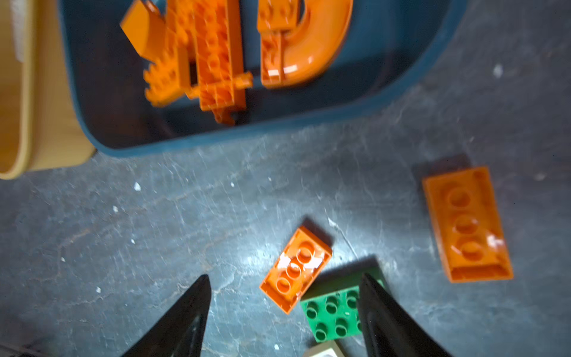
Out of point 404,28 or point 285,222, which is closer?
point 404,28

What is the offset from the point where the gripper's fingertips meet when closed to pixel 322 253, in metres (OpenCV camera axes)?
(0.031, 0.007, 0.061)

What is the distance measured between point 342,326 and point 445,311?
0.07m

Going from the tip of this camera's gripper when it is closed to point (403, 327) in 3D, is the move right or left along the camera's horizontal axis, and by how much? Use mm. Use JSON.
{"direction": "right", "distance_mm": 41}

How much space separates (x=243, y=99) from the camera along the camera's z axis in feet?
0.54

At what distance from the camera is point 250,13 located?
0.17 m

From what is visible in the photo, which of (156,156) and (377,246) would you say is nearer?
(377,246)

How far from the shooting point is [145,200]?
0.23m

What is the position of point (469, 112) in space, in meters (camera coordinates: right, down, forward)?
(0.121, -0.038, 0.129)

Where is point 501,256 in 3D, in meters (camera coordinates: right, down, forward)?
(0.131, 0.045, 0.119)

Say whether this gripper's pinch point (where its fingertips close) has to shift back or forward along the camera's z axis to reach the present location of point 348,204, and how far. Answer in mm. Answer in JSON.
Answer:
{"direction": "forward", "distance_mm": 62}

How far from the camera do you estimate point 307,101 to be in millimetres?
158

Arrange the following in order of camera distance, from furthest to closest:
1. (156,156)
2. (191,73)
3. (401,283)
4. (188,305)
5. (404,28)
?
(156,156)
(191,73)
(401,283)
(404,28)
(188,305)

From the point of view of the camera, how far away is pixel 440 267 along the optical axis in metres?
0.14

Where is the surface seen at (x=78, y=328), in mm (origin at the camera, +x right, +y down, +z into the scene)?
(-296, 208, 290)

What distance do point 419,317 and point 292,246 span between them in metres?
0.10

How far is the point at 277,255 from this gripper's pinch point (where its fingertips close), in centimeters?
8.7

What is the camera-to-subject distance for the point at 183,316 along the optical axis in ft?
0.23

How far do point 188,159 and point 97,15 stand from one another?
0.13 metres

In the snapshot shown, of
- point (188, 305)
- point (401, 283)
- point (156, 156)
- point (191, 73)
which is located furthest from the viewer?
point (156, 156)

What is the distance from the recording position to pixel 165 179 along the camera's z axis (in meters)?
0.21

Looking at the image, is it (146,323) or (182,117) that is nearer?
(182,117)

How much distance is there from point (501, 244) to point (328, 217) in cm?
10.3

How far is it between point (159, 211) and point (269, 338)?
0.549 ft

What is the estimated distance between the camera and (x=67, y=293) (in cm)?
29.2

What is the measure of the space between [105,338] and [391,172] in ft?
1.32

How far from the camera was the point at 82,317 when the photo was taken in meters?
0.28
